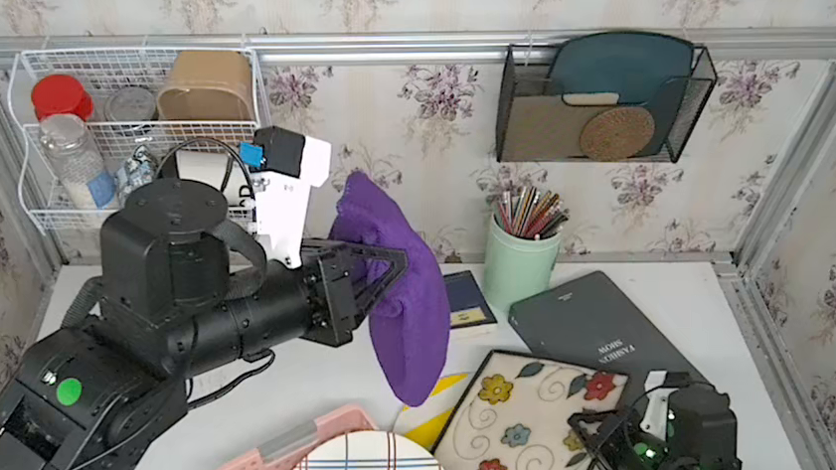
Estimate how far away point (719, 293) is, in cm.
118.9
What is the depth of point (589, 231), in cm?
124.3
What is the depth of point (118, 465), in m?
0.413
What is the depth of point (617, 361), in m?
1.051
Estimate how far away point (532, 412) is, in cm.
94.6
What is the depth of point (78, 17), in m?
0.958
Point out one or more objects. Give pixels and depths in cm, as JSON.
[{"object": "round cork coaster", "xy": [612, 133], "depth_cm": 99.6}]
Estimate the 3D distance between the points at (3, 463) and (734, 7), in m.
1.004
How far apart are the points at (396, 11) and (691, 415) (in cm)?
63.1
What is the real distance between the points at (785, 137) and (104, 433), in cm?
109.1
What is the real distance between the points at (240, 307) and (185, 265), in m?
0.067
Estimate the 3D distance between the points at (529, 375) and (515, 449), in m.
0.115
